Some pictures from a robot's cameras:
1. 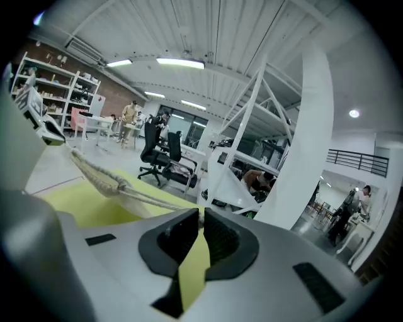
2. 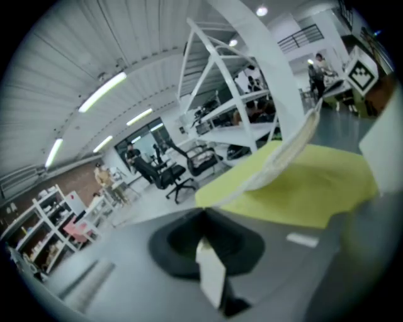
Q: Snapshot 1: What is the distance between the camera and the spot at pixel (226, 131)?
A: approx. 1.90 m
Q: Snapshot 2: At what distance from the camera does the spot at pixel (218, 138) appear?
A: approx. 1.57 m
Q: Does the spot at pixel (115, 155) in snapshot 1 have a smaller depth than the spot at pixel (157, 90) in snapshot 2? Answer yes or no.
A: yes
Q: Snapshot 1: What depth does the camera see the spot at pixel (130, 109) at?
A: approx. 2.61 m
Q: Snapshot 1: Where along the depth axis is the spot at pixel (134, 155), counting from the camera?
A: approx. 2.47 m
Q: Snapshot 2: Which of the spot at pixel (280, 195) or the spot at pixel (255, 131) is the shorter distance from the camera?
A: the spot at pixel (280, 195)
